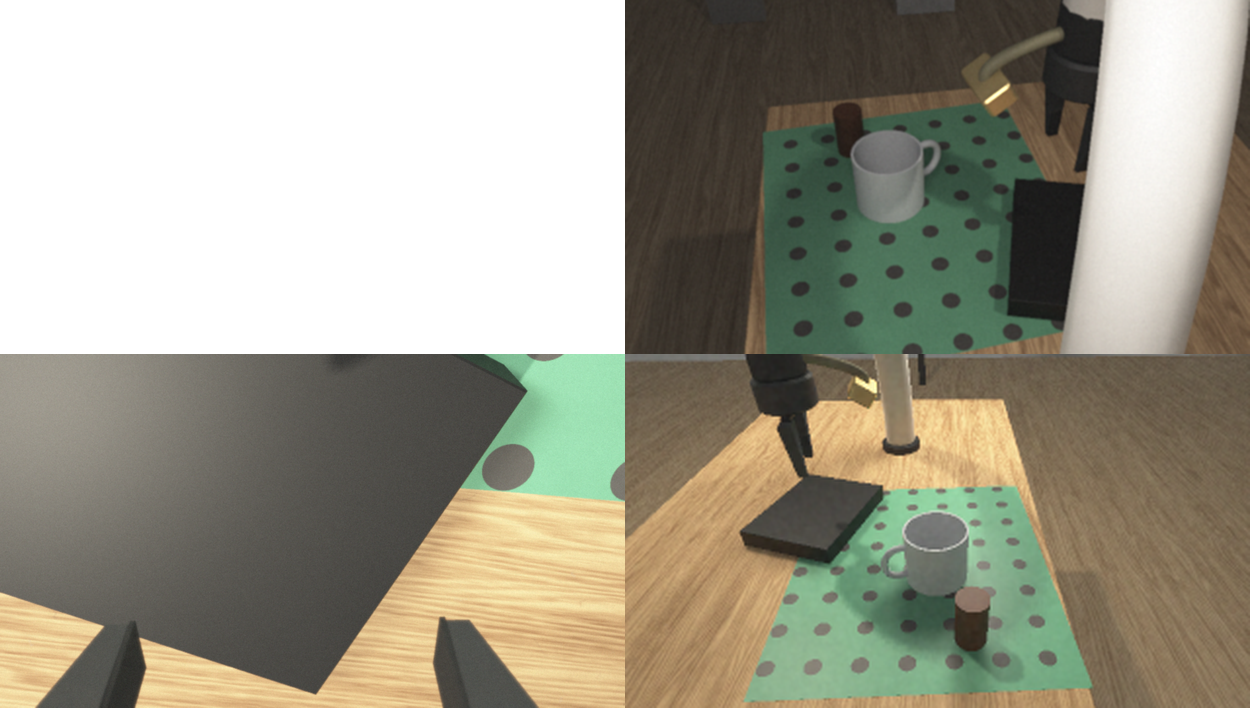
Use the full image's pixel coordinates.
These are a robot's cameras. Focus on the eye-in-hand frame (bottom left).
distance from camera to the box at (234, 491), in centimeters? approx. 22.5 cm
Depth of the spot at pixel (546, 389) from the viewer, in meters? approx. 0.238 m
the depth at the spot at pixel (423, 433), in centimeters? approx. 21.4 cm
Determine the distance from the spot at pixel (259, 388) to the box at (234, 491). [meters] approx. 0.041 m
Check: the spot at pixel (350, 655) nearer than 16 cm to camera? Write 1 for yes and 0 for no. 0
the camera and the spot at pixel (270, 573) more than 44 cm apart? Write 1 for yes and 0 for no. 0
